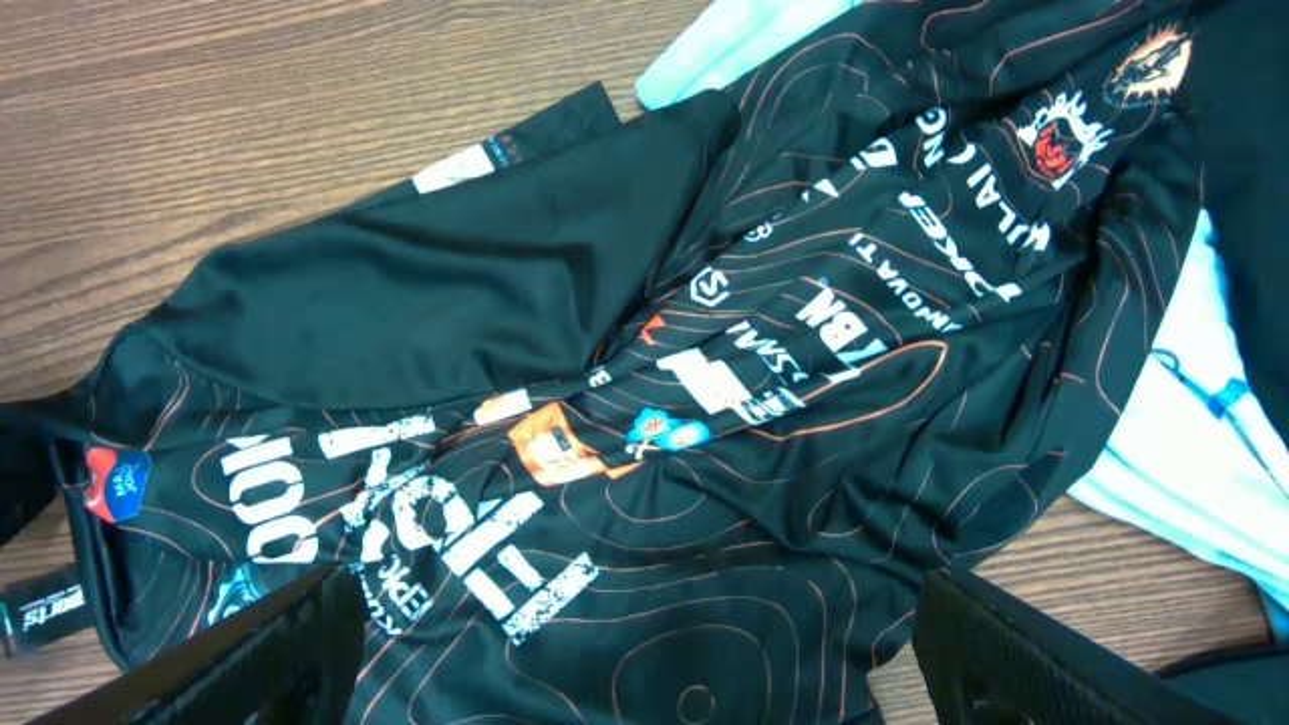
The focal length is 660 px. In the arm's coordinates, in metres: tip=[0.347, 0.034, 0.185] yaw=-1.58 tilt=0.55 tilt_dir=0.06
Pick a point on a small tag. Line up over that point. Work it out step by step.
Small tag: pixel (43, 603)
Spot straight below the gripper: (658, 494)
Gap right in the image ≈ -0.283 m
Gap up in the image ≈ -0.054 m
Image right, in the arm's axes = (cos(yaw), sin(yaw)) = (cos(-1.58), sin(-1.58)) = (-0.009, -1.000)
Image up, in the arm's axes = (-sin(yaw), cos(yaw)) = (1.000, -0.009)
Move = gap right * image right + gap up * image up = -0.283 * (-0.009, -1.000) + (-0.054) * (1.000, -0.009) = (-0.051, 0.283) m
Goal = tip + move = (0.347, 0.034) + (-0.051, 0.283) = (0.296, 0.317) m
Length of the move = sqrt((-0.051)^2 + 0.283^2) = 0.288 m
Lined up already (within 0.02 m)? 0.288 >= 0.02, so no
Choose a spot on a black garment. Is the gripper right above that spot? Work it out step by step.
Black garment: pixel (812, 373)
Spot straight below the gripper: (658, 494)
Gap right in the image ≈ 0.066 m
Gap up in the image ≈ 0.053 m
Image right, in the arm's axes = (cos(yaw), sin(yaw)) = (cos(-1.58), sin(-1.58)) = (-0.009, -1.000)
Image up, in the arm's axes = (-sin(yaw), cos(yaw)) = (1.000, -0.009)
Move = gap right * image right + gap up * image up = 0.066 * (-0.009, -1.000) + 0.053 * (1.000, -0.009) = (0.052, -0.066) m
Goal = tip + move = (0.347, 0.034) + (0.052, -0.066) = (0.399, -0.032) m
Length of the move = sqrt(0.052^2 + (-0.066)^2) = 0.084 m
Lined up (within 0.02 m)? 0.084 >= 0.02, so no
